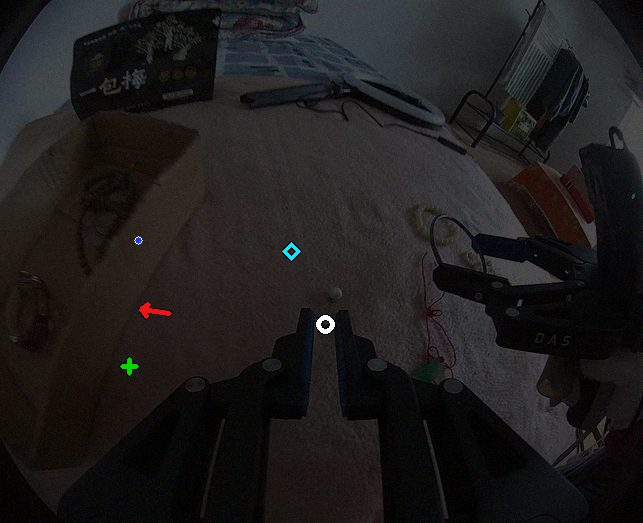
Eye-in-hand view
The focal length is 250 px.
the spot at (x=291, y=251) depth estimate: 19cm
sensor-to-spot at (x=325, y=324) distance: 16cm
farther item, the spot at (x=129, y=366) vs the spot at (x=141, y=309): the spot at (x=141, y=309)
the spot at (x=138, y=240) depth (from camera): 11cm
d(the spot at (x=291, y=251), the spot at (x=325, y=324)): 6cm
